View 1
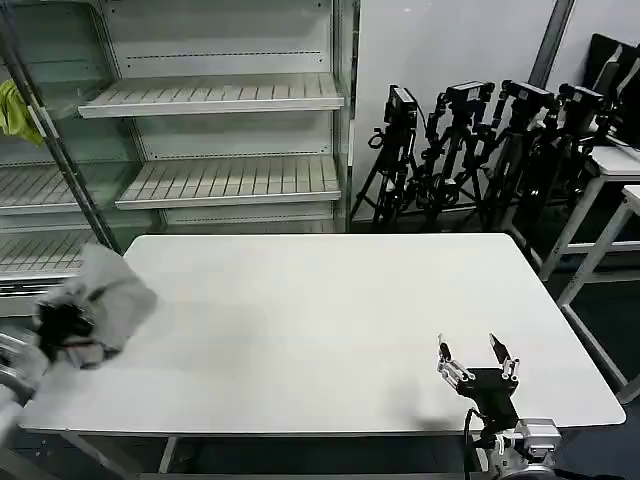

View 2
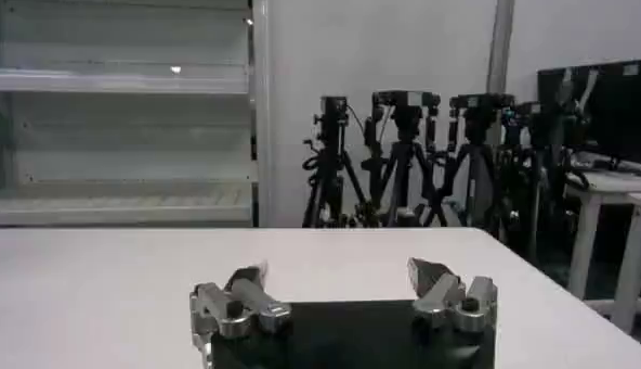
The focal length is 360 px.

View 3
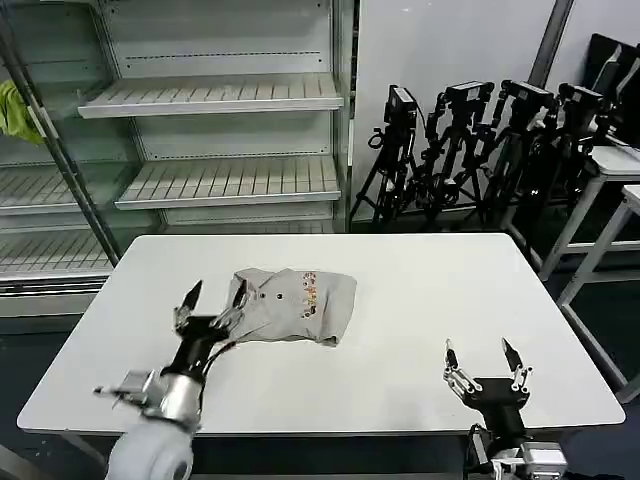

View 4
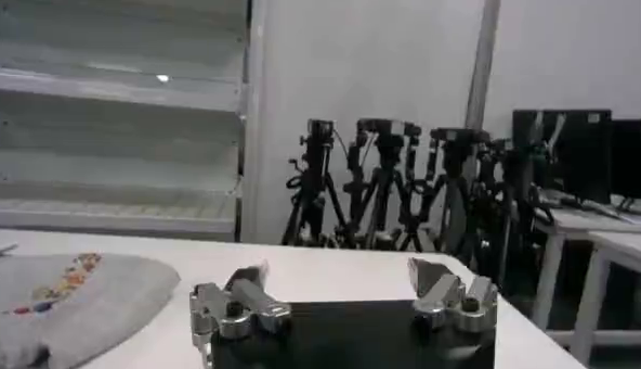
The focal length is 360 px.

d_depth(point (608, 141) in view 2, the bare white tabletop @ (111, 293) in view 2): 0.9 meters
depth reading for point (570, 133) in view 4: 1.4 meters
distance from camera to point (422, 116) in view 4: 1.8 meters
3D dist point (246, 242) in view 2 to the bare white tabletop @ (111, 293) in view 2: 0.2 meters
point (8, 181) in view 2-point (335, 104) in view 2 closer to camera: Point (335, 104) in view 2
